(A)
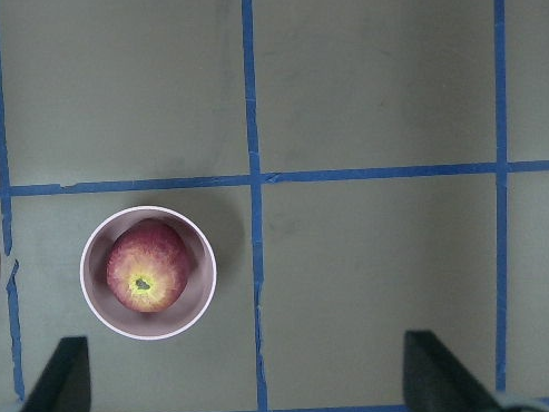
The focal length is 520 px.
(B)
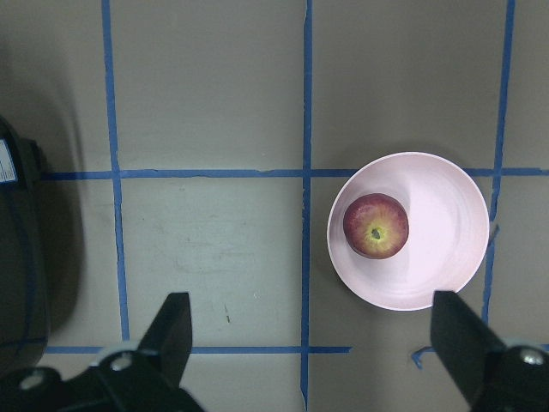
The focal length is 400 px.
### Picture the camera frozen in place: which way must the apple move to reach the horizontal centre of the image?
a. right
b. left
b

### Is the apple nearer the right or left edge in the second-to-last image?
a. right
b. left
b

